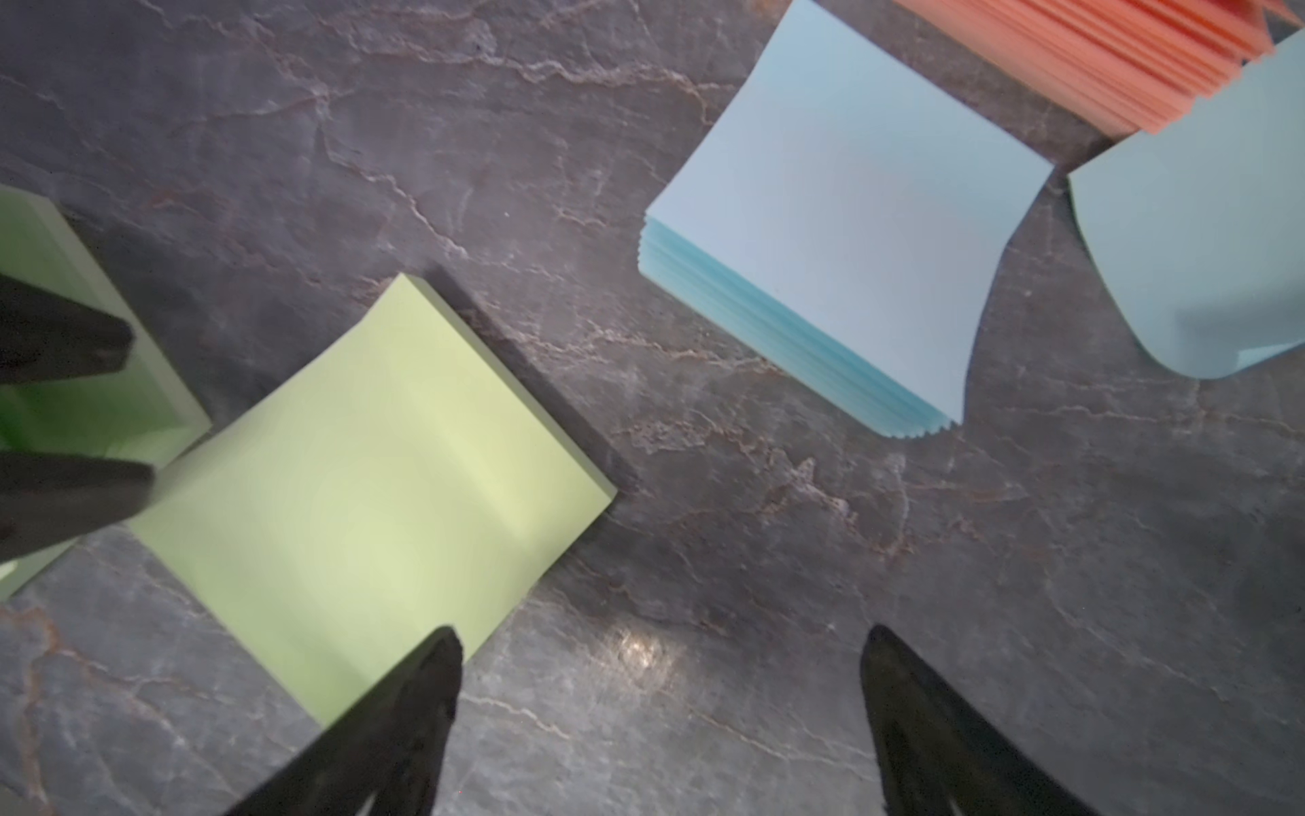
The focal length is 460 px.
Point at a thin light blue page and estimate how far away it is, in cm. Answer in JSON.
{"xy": [854, 191], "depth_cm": 11.8}
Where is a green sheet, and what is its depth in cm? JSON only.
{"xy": [374, 514], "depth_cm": 11.7}
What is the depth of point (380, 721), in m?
0.07
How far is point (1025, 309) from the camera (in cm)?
12.8
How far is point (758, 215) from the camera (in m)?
0.11
